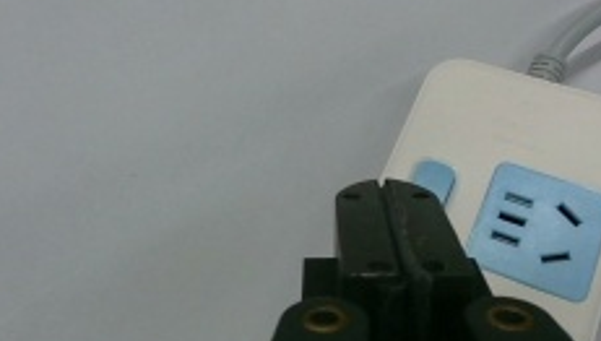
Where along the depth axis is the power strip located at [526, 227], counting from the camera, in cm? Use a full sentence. The z-distance from the camera to the power strip located at [526, 227] is 16 cm.
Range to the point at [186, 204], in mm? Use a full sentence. The distance from the camera to the point at [186, 204] is 214 mm.
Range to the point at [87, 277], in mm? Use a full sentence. From where the picture was taken, the point at [87, 277] is about 208 mm away.
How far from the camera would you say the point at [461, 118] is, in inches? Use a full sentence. The distance between the lens and the point at [461, 118] is 7 in.
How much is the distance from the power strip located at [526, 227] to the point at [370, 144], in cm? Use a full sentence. The real-world distance between the power strip located at [526, 227] and the point at [370, 144] is approximately 7 cm.
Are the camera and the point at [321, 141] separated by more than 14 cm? Yes.
